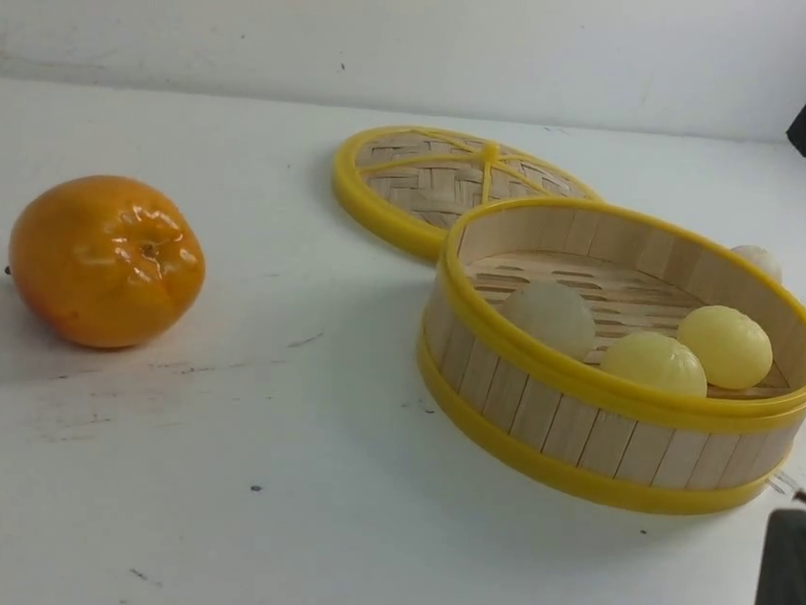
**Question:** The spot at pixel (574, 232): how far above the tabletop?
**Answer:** 0.045 metres

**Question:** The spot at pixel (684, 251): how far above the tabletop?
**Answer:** 0.055 metres

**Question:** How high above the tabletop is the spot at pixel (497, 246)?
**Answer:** 0.038 metres

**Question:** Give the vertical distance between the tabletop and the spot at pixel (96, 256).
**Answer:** 0.058 metres

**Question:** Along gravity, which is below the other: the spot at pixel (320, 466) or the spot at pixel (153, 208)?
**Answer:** The spot at pixel (320, 466)

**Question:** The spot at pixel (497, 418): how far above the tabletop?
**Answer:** 0.019 metres

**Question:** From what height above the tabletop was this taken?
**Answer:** 0.265 metres

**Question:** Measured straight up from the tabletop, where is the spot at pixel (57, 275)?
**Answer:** 0.048 metres

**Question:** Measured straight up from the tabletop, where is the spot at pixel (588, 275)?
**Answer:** 0.027 metres

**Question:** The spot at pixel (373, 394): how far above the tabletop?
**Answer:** 0.000 metres

